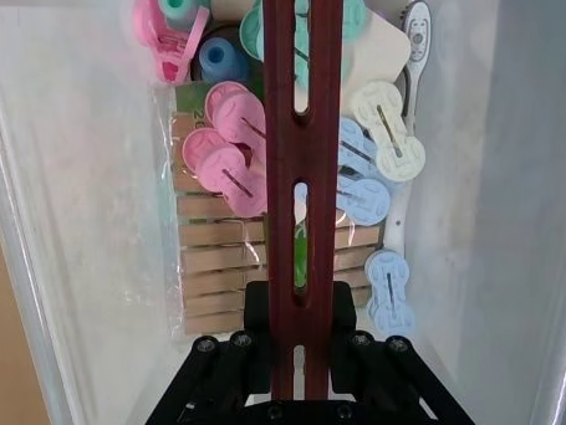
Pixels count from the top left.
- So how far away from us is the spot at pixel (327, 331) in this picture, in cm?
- 16 cm
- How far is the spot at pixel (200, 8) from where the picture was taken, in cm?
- 25 cm
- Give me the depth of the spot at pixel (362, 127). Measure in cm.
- 27 cm
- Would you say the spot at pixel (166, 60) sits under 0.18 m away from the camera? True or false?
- False
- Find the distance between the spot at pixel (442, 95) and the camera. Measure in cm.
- 29 cm
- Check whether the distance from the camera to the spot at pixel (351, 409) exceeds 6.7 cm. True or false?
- True
